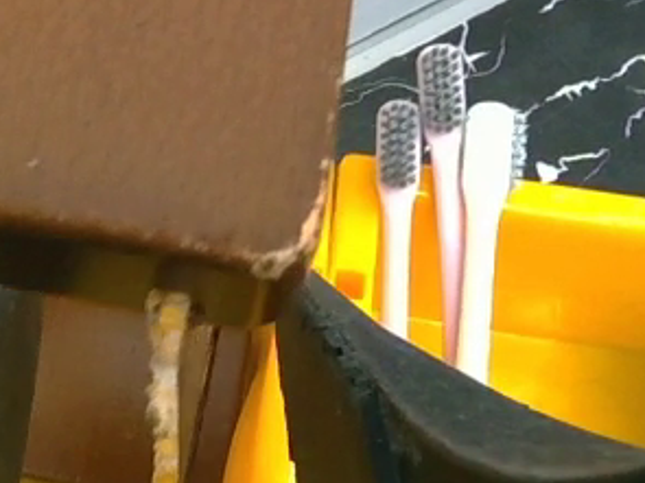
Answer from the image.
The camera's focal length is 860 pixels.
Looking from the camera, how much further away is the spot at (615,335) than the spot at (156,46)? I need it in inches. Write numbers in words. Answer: seven inches
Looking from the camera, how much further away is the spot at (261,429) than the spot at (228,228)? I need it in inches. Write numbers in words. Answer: four inches
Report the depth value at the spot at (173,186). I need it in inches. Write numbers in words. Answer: three inches
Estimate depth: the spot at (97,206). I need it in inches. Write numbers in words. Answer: three inches
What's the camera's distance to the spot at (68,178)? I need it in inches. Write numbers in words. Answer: three inches
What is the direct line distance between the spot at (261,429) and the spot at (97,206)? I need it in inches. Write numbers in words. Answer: five inches
